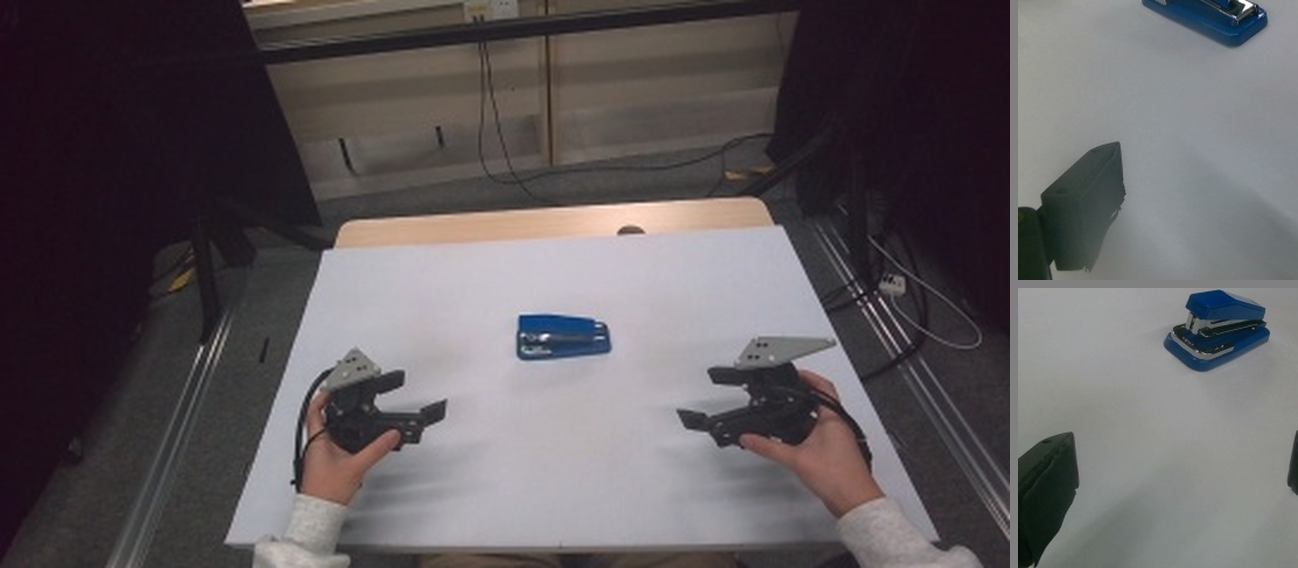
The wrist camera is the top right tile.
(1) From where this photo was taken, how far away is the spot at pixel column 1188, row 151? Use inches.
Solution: It's 6.3 inches away.
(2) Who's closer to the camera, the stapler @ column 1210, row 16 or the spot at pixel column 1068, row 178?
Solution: It's the spot at pixel column 1068, row 178.
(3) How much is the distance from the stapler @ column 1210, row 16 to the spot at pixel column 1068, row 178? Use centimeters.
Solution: Just about 19.4 centimeters.
